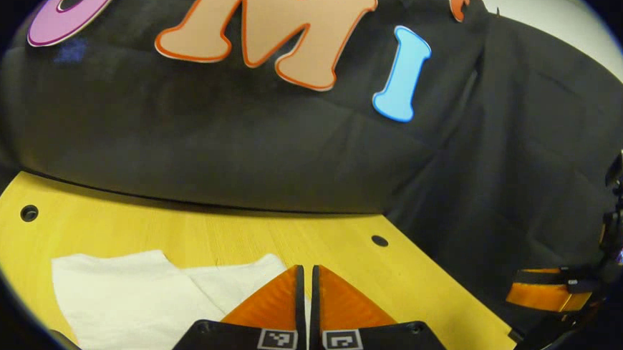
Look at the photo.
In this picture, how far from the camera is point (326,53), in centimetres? roughly 35.0 centimetres
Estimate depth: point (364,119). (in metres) roughly 0.474 metres
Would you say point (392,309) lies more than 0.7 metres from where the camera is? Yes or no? no
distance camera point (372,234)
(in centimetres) roughly 61.4 centimetres
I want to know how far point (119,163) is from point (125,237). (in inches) roughly 5.8 inches
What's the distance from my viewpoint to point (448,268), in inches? roughly 26.3 inches
